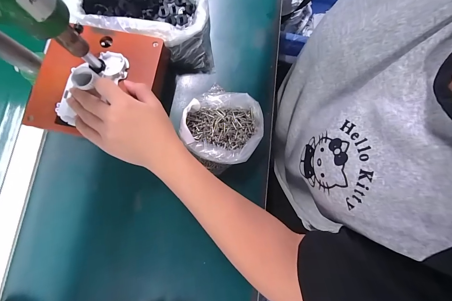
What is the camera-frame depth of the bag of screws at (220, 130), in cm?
33.7
